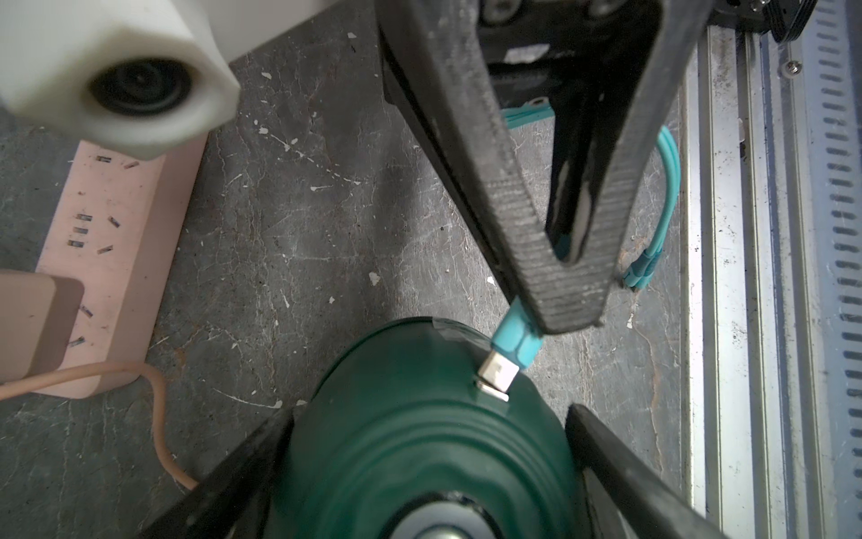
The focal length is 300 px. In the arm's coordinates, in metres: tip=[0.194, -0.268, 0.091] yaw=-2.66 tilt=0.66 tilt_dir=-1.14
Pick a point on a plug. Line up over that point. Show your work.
Plug: pixel (516, 337)
Where the gripper would land: (430, 428)
Gap right in the picture ≈ 0.017 m
Gap up in the picture ≈ 0.028 m
Picture right, in the arm's axes = (cos(yaw), sin(yaw)) = (cos(-2.66), sin(-2.66)) = (-0.886, -0.463)
Picture up, in the arm's axes = (-sin(yaw), cos(yaw)) = (0.463, -0.886)
Move = gap right × picture right + gap up × picture up = 0.017 × (-0.886, -0.463) + 0.028 × (0.463, -0.886) = (-0.002, -0.033) m
Goal = tip + move = (0.194, -0.268) + (-0.002, -0.033) = (0.192, -0.301) m
Length of the move = √((-0.002)² + (-0.033)²) = 0.033 m
Lined up to begin with (within 0.02 m)? 0.033 ≥ 0.02, so no
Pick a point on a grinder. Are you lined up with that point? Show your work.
Grinder: pixel (420, 448)
Where the gripper would land: (430, 428)
Gap right in the picture ≈ -0.003 m
Gap up in the picture ≈ 0.006 m, after correcting for the viewing angle (in raw pixels, the point is below the landing spot)
Picture right, in the arm's axes = (cos(yaw), sin(yaw)) = (cos(-2.66), sin(-2.66)) = (-0.886, -0.463)
Picture up, in the arm's axes = (-sin(yaw), cos(yaw)) = (0.463, -0.886)
Move = gap right × picture right + gap up × picture up = -0.003 × (-0.886, -0.463) + 0.006 × (0.463, -0.886) = (0.005, -0.004) m
Goal = tip + move = (0.194, -0.268) + (0.005, -0.004) = (0.199, -0.272) m
Length of the move = √(0.005² + (-0.004)²) = 0.006 m
Lined up (within 0.02 m)? 0.006 < 0.02, so yes
